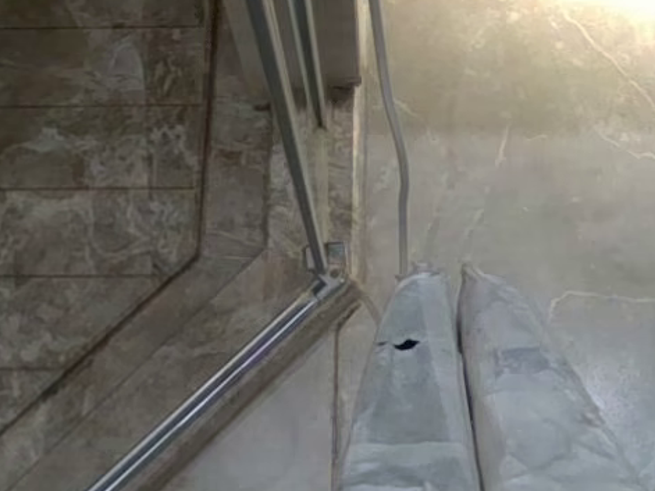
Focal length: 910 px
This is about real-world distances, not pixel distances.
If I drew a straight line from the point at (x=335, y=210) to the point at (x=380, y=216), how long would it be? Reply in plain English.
They're about 4.8 centimetres apart.
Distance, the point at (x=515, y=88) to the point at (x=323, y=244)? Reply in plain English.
My estimate is 25.1 centimetres.
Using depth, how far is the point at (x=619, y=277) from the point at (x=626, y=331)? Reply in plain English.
Close to 4.9 centimetres.
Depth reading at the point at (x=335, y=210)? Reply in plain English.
It's roughly 77.1 centimetres from the lens.
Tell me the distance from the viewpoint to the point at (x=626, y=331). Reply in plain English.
74.8 centimetres or so.
